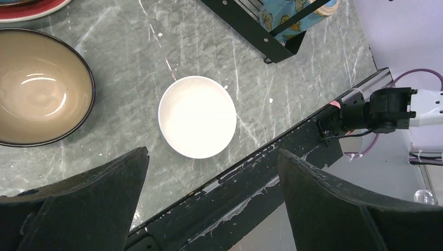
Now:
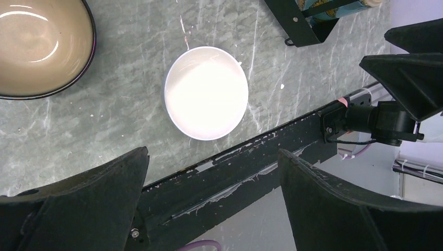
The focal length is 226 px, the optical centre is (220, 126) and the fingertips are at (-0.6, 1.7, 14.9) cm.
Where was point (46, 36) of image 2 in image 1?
[57, 94]
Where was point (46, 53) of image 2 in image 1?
[57, 107]
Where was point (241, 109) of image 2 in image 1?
[231, 125]
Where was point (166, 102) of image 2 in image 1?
[163, 131]
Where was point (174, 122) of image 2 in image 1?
[174, 148]
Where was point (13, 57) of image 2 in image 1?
[32, 115]
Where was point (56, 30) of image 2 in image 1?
[63, 87]
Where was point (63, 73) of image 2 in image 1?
[71, 120]
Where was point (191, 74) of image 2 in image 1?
[180, 103]
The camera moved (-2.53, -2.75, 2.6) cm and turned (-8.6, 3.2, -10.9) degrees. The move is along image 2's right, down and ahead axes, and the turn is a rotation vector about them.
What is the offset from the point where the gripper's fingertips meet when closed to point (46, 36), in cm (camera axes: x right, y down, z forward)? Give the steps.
Same point in image 1: (57, 94)
Lens distortion: small
Corrected for the turn = (57, 94) rotated by (8.6, -3.2, 10.9) degrees = (42, 21)
Parallax in y = 21 − 36 = -15 px
Pixels from centre = 21 − 126 = -105 px
Depth = (focal length × move down − pixels from centre × move ahead) ÷ parallax = (226 × (-2.75) − (-105) × 2.6) ÷ (-15) = (-621.5 − (-273)) ÷ (-15) = -348.5 ÷ (-15) = 23.2 cm
Right of the camera ≈ -18.1 cm
Down from the camera ≈ -9.4 cm
Offset = (right, down, depth) − fingertips = (-18.1, -9.4, 23.2) − (-0.6, 1.7, 14.9) = (-17.5, -11.1, 8.3) cm
If I closed now, would that point be between the fingertips? no
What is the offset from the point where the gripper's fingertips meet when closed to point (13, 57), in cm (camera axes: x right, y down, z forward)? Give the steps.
Same point in image 1: (32, 115)
Lens distortion: small
Corrected for the turn = (32, 115) rotated by (8.6, -3.2, 10.9) degrees = (12, 39)
Parallax in y = 39 − 57 = -18 px
Pixels from centre = 39 − 126 = -87 px
Depth = (focal length × move down − pixels from centre × move ahead) ÷ parallax = (226 × (-2.75) − (-87) × 2.6) ÷ (-18) = (-621.5 − (-226.2)) ÷ (-18) = -395.3 ÷ (-18) = 22.0 cm
Right of the camera ≈ -20.5 cm
Down from the camera ≈ -6.9 cm
Offset = (right, down, depth) − fingertips = (-20.5, -6.9, 22.0) − (-0.6, 1.7, 14.9) = (-19.9, -8.6, 7.1) cm
If I closed now, would that point be between the fingertips? no
